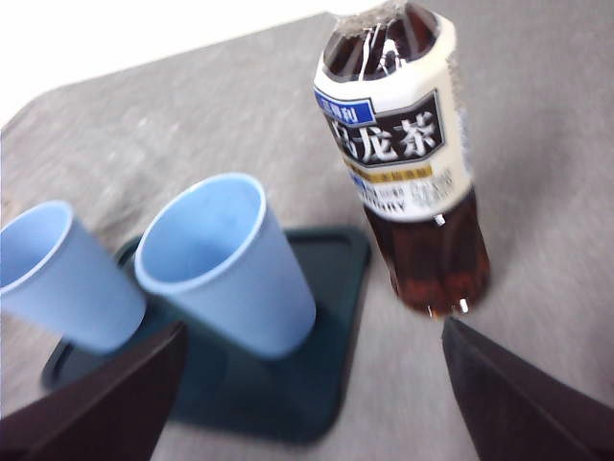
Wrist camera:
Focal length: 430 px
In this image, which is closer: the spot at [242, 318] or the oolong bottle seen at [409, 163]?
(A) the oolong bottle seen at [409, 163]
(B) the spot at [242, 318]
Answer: A
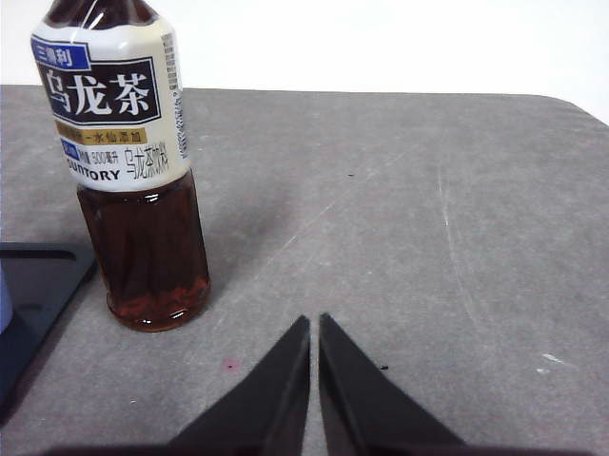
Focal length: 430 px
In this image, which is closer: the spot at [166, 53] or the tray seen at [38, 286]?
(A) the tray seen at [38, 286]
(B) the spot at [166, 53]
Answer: B
